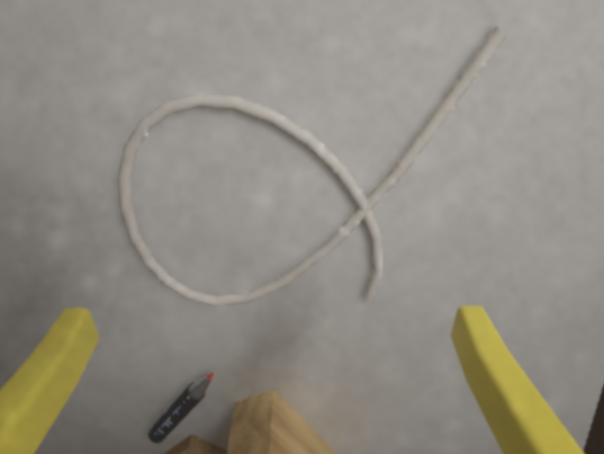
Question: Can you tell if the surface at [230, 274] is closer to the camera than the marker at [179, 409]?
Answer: Yes.

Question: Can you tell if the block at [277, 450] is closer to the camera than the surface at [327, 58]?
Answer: No.

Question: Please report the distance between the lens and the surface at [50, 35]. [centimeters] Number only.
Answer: 18.8

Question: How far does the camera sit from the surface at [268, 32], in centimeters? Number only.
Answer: 18.6

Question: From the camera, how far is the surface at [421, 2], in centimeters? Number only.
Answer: 17.9

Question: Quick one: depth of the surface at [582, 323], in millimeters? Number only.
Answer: 282

